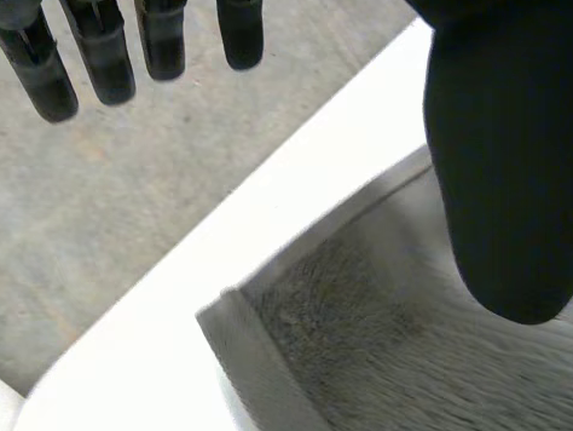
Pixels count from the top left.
the surface at [334, 3] camera depth = 59.2 cm
the surface at [173, 424] camera depth = 25.1 cm
measured depth of the surface at [96, 243] = 53.1 cm
the surface at [161, 289]/the surface at [102, 263] closer to camera = The surface at [161, 289]
